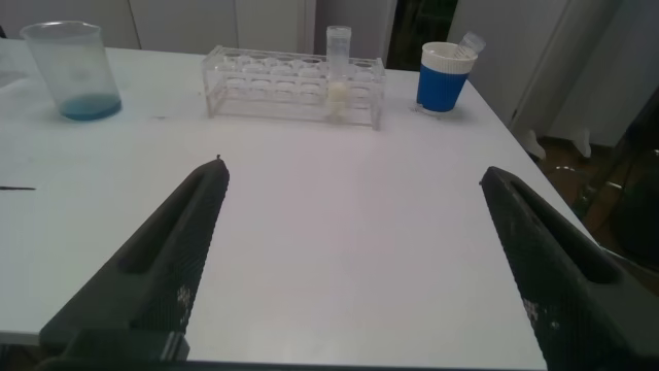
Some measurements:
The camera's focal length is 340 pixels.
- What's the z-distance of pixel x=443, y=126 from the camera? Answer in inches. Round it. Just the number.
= 19
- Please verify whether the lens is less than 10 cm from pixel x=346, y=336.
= No
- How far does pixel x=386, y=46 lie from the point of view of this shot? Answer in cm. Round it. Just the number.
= 117
